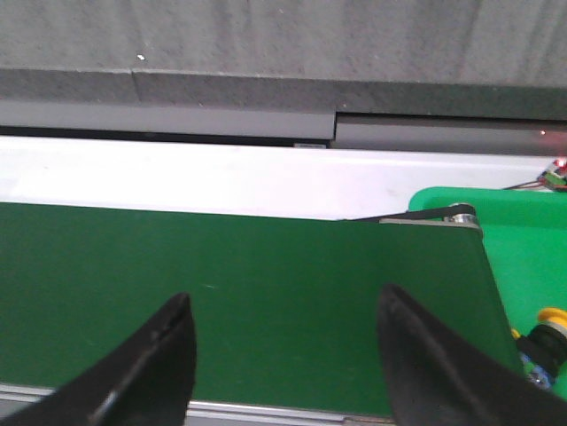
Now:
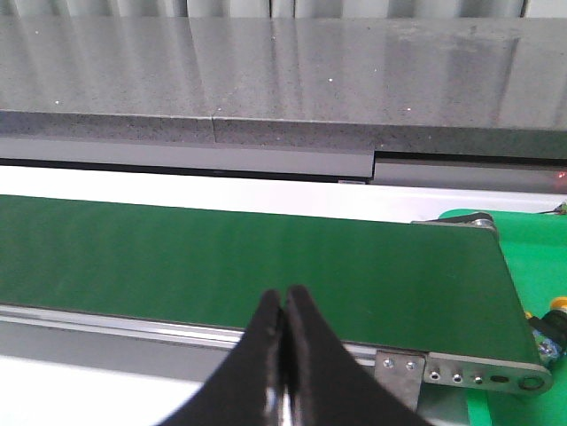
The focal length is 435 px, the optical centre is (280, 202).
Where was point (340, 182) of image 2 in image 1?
[296, 146]
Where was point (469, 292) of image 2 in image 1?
[451, 325]
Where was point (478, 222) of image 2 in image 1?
[460, 218]
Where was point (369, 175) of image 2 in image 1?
[330, 136]
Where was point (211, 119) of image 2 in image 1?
[130, 73]
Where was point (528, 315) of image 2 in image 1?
[515, 334]
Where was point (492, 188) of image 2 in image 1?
[467, 149]
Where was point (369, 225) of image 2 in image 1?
[330, 228]
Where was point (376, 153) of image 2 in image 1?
[338, 113]
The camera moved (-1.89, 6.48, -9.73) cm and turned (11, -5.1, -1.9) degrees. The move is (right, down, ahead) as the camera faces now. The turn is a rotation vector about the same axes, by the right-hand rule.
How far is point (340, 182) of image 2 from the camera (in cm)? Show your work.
Match in image 1: (296, 146)
Lens distortion: small
Corrected for the turn = (296, 146) rotated by (-11, 5.1, 1.9) degrees = (335, 231)
Parallax in y = 231 − 182 = 49 px
Pixels from centre = 231 − 202 = 29 px
Depth = (focal length × move down − pixels from centre × move ahead) ÷ parallax = (435 × 6.48 − 29 × (-9.73)) ÷ 49 = (2818.8 − (-282.17)) ÷ 49 = 3100.97 ÷ 49 = 63.3 cm
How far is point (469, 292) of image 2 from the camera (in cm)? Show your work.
Match in image 1: (451, 325)
Lens distortion: small
Corrected for the turn = (451, 325) rotated by (-11, 5.1, 1.9) degrees = (508, 437)
Parallax in y = 437 − 292 = 145 px
Pixels from centre = 437 − 202 = 235 px
Depth = (focal length × move down − pixels from centre × move ahead) ÷ parallax = (435 × 6.48 − 235 × (-9.73)) ÷ 145 = (2818.8 − (-2286.55)) ÷ 145 = 5105.35 ÷ 145 = 35.2 cm
